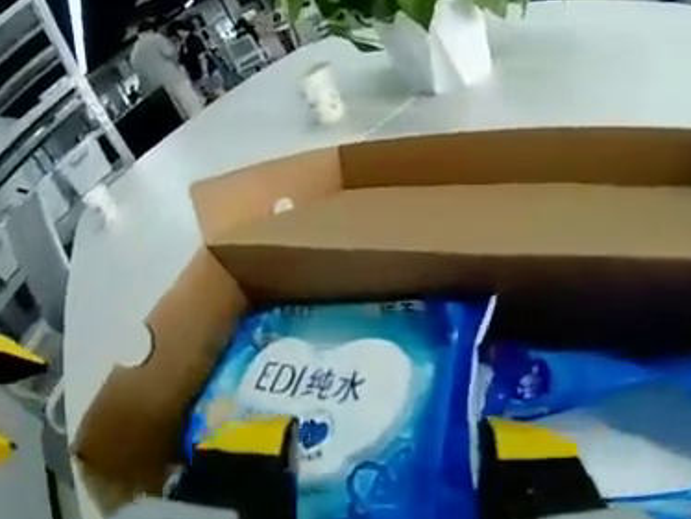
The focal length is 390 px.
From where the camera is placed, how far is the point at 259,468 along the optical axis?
81 millimetres

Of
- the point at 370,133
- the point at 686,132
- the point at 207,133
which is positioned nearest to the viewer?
the point at 686,132

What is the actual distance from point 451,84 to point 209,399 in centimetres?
46.3

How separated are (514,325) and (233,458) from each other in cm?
11.1

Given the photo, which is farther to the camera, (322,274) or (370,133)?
(370,133)

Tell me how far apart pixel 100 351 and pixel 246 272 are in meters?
0.310

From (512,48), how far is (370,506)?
2.101 feet

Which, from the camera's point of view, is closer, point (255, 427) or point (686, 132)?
point (255, 427)

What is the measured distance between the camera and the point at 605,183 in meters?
0.212

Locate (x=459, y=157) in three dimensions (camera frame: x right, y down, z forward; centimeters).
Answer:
(8.3, -7.4, 27.0)

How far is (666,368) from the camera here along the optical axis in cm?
9.3

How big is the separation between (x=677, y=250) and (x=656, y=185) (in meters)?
0.142

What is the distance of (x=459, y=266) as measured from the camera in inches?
5.43

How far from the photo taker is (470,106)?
42.0 centimetres

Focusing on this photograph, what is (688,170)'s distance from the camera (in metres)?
0.173

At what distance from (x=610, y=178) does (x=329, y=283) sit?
7.58 inches

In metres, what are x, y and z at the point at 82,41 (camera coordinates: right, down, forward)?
(-4.008, -3.089, 4.114)

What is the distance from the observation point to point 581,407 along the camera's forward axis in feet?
0.346

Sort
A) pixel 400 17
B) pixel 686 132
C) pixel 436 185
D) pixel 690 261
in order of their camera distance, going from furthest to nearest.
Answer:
pixel 400 17 > pixel 436 185 > pixel 686 132 > pixel 690 261

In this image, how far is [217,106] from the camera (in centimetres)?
124.8

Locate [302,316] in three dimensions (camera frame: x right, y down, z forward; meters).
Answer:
(-0.024, 0.032, 0.212)

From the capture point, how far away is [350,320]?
18.3 centimetres
